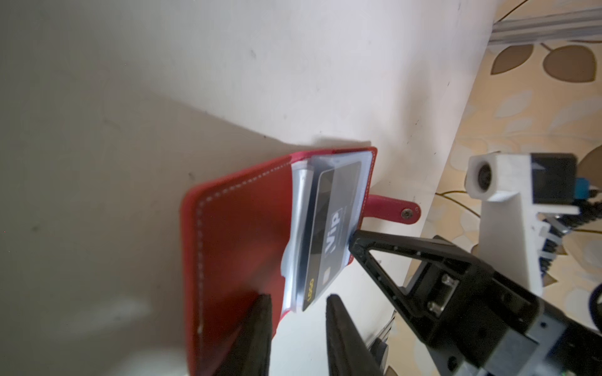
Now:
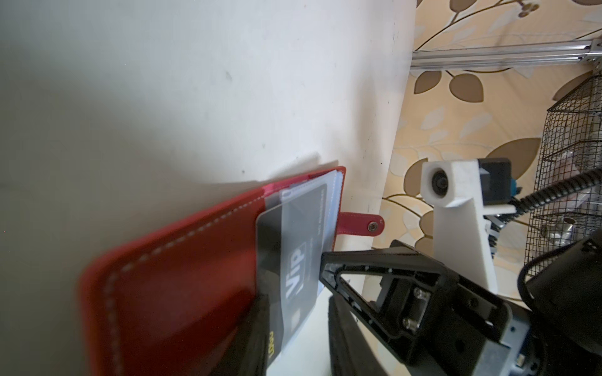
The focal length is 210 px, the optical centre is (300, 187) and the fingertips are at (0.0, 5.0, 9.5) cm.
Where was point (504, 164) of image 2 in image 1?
[567, 160]
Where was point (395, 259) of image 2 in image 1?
[426, 245]
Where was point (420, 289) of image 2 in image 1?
[449, 276]
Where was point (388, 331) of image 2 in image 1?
[411, 310]
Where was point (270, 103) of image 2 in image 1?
[291, 79]
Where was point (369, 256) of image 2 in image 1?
[399, 239]
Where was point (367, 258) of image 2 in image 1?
[398, 240]
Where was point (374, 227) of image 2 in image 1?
[408, 215]
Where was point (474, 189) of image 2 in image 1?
[522, 184]
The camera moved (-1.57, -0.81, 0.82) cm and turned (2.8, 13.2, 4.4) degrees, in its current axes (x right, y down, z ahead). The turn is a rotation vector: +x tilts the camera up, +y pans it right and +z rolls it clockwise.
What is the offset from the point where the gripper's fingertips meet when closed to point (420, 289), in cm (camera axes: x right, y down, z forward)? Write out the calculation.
Match in image 1: (449, 276)
Lens distortion: small
Without the rotation = (449, 276) rotated by (-2.8, -13.2, -4.4) degrees = (393, 268)
Shift in x = 393 - 420 = -27 px
Pixels from centre = 393 - 300 = 93 px
Depth = (focal length · move right - pixels from centre · move ahead) / shift = (210 · (-1.57) - 93 · 0.82) / (-27) = (-329.7 - 76.26) / (-27) = -405.96 / (-27) = 15.0 cm
Right of the camera ≈ 8.6 cm
Down from the camera ≈ 6.9 cm
Offset = (right, down, depth) - fingertips = (8.6, 6.9, 15.0) - (0.0, 5.0, 9.5) = (8.6, 1.9, 5.5) cm
Between the fingers? no
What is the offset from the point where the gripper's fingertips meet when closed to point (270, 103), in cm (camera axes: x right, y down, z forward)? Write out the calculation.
Match in image 1: (291, 79)
Lens distortion: small
Without the rotation = (291, 79) rotated by (-2.8, -13.2, -4.4) degrees = (234, 90)
Shift in x = 234 - 270 = -36 px
Pixels from centre = 234 - 300 = -66 px
Depth = (focal length · move right - pixels from centre · move ahead) / shift = (210 · (-1.57) - (-66) · 0.82) / (-36) = (-329.7 - (-54.12)) / (-36) = -275.58 / (-36) = 7.7 cm
Right of the camera ≈ -1.1 cm
Down from the camera ≈ -2.9 cm
Offset = (right, down, depth) - fingertips = (-1.1, -2.9, 7.7) - (0.0, 5.0, 9.5) = (-1.1, -7.9, -1.8) cm
Between the fingers? no
